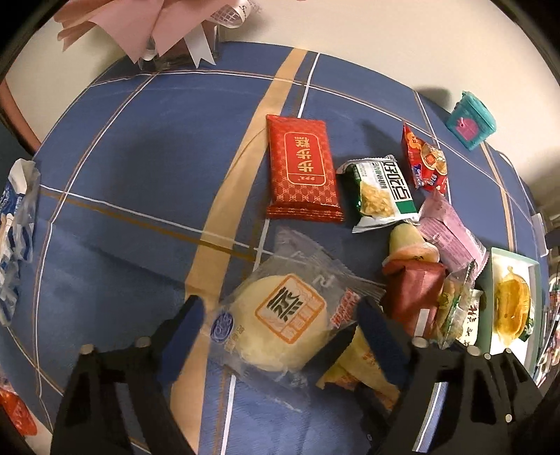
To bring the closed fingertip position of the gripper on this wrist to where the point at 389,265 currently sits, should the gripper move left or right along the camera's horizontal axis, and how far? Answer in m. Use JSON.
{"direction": "right", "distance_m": 0.083}

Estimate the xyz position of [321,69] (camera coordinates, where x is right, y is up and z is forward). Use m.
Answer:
(0.063, 0.257, 0.245)

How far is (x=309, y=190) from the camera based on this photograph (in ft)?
0.533

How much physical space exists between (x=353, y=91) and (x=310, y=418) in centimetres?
36.6

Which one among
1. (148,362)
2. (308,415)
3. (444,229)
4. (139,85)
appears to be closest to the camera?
(148,362)

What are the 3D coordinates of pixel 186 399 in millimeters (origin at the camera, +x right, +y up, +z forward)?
(-67, -116, 114)

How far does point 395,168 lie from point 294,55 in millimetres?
267

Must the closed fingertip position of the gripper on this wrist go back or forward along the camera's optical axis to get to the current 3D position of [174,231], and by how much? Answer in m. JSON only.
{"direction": "forward", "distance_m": 0.020}

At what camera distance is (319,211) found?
16.3 cm

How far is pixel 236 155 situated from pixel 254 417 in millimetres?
213

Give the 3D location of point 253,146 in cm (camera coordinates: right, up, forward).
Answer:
(-2.3, 8.5, 18.2)

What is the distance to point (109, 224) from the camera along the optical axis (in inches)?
5.72

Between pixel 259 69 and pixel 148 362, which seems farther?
pixel 259 69

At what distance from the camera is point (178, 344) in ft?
0.240

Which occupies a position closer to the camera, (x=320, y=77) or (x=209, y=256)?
(x=209, y=256)

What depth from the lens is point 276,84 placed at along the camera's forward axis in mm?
218

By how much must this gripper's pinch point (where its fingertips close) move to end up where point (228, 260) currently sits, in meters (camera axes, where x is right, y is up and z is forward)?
(-0.036, 0.021, 0.019)

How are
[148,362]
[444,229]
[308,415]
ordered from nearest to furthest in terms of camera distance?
1. [148,362]
2. [308,415]
3. [444,229]

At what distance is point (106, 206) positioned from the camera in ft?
0.491

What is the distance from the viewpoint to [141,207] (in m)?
0.153

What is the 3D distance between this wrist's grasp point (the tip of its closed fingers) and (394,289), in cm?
8.1

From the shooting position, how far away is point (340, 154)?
0.189m

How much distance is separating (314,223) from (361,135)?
124mm

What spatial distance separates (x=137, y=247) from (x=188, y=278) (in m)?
0.052

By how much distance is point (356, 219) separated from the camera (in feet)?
0.559

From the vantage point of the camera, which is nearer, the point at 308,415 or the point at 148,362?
the point at 148,362

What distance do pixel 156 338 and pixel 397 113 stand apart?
0.345 m
